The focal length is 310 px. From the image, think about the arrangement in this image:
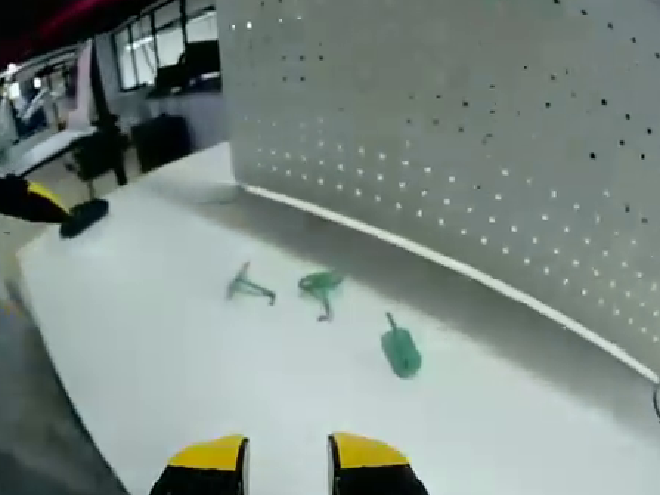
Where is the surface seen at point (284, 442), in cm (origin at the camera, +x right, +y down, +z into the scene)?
(-2.7, 12.7, 17.4)

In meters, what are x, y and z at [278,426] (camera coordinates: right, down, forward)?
(-0.032, 0.120, 0.184)

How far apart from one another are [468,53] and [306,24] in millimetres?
172

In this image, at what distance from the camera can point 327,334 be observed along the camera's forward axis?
25.4 cm

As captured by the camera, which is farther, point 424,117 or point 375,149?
point 375,149

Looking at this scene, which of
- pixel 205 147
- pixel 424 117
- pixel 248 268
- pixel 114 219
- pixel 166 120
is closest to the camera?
pixel 424 117

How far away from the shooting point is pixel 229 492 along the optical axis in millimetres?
56

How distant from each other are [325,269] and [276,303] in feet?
0.22

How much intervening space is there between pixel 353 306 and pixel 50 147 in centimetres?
84.4

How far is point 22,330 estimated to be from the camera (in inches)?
8.47

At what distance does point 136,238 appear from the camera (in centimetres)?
36.3

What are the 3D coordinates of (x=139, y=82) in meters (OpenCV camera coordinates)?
(-3.137, -3.057, 4.177)

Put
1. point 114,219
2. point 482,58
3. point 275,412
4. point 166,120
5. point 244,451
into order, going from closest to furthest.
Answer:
point 244,451, point 275,412, point 482,58, point 114,219, point 166,120

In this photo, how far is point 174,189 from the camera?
0.48m

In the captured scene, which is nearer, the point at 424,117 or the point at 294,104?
the point at 424,117

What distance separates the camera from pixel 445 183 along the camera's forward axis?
0.30 metres

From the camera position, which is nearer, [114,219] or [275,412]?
[275,412]

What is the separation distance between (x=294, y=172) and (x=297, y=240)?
0.10 meters

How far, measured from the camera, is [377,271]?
326 millimetres

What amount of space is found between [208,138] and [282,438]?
8.413ft

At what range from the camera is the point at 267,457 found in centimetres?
16.4

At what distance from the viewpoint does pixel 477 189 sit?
28.0cm

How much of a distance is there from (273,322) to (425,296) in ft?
0.49
